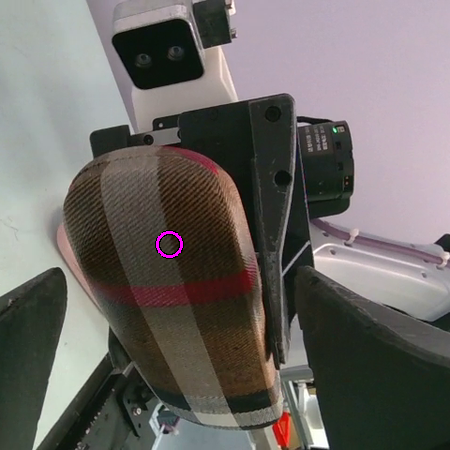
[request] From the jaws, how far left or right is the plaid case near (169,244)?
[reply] 0.1 inches left.
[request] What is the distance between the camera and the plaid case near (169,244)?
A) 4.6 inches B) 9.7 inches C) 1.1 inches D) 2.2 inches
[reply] A
